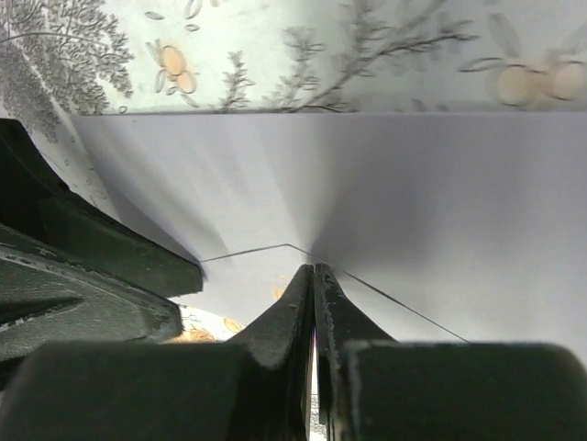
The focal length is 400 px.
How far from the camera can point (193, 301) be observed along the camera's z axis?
0.735 feet

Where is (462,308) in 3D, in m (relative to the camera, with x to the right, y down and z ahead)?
(0.055, 0.028, 0.125)

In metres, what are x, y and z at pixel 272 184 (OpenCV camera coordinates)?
(-0.007, -0.013, 0.141)

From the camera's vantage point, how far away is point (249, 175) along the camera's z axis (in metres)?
0.145

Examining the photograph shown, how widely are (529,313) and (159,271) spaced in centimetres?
15.6

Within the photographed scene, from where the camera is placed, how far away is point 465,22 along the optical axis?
0.277 feet

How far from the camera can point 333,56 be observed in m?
0.105

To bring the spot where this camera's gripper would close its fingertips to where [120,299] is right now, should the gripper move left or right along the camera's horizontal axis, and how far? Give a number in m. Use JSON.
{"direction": "left", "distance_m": 0.071}

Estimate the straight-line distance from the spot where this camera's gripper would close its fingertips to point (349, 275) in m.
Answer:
0.013

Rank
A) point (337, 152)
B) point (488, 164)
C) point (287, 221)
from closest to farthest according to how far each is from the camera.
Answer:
point (488, 164)
point (337, 152)
point (287, 221)

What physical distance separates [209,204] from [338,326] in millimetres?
97

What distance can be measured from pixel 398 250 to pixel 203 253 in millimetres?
100

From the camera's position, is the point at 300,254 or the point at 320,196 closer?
the point at 320,196

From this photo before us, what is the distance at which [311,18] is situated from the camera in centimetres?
10.3

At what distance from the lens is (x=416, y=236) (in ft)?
0.393

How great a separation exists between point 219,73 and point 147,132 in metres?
0.052

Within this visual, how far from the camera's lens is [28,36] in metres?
0.171

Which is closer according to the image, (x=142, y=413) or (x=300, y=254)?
(x=142, y=413)

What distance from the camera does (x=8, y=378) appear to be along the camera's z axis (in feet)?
0.482

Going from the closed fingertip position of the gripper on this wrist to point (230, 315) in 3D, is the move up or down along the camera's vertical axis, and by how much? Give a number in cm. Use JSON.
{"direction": "down", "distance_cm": 3.0}

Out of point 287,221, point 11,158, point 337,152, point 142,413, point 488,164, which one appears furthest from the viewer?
point 11,158

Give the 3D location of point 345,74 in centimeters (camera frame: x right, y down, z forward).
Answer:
(1.4, -3.9, 10.6)

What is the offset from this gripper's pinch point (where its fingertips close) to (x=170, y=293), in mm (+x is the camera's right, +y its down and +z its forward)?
(-68, 15, 47)

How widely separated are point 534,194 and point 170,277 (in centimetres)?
15.8

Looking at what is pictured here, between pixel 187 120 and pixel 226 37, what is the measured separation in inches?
1.52

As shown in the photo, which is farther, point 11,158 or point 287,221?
point 11,158

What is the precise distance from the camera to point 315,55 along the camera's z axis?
10.8cm
